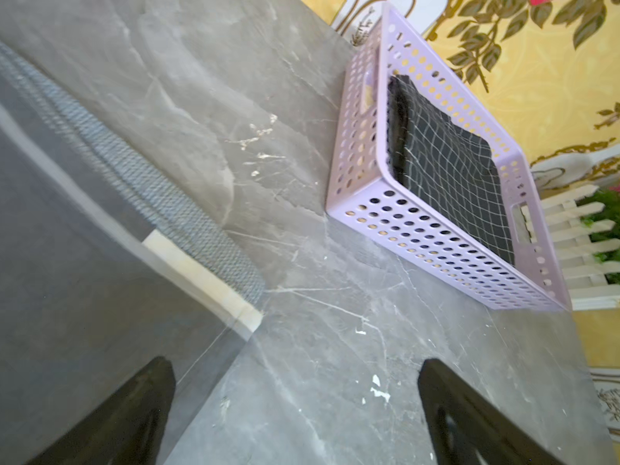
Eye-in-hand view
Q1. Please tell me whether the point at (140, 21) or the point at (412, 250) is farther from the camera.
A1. The point at (412, 250)

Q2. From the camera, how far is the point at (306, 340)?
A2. Approx. 20.8 centimeters

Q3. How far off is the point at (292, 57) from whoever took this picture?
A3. Approx. 30.5 centimeters

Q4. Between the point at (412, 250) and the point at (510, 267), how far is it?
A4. Approx. 9.1 centimeters

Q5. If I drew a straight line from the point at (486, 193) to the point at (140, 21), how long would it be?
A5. Approx. 42.9 centimeters

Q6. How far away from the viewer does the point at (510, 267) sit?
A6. Approx. 27.1 centimeters

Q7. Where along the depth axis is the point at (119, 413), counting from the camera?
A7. Approx. 7.1 centimeters

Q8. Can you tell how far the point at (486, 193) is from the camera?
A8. Approx. 36.8 centimeters

